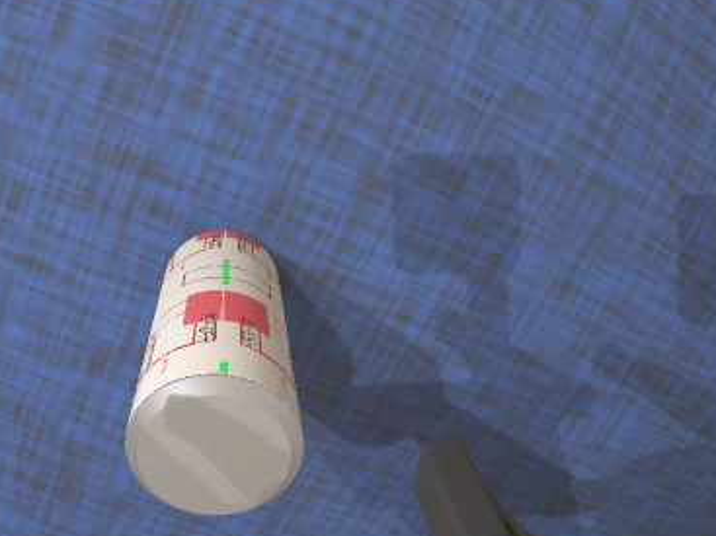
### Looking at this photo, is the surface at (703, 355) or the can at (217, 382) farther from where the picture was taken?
The more distant is the surface at (703, 355).

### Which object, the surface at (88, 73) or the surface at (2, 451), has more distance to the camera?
The surface at (2, 451), I'd say.

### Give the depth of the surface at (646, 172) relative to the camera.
About 12.8 inches from the camera.

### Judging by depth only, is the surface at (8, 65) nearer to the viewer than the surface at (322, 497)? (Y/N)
Y

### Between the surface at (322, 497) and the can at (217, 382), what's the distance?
My estimate is 8.4 inches.

